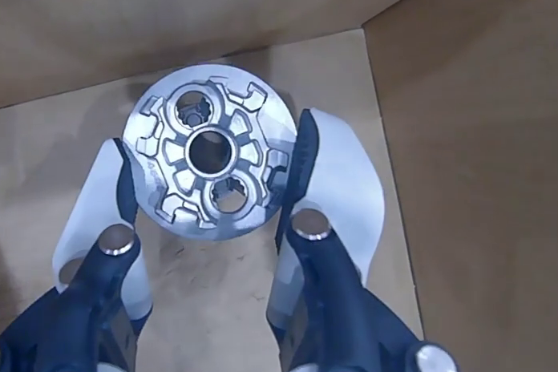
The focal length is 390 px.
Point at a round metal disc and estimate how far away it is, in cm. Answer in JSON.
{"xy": [205, 160], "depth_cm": 12.0}
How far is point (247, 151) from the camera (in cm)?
11.9
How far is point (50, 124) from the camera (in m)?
0.185
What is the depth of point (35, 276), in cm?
18.6
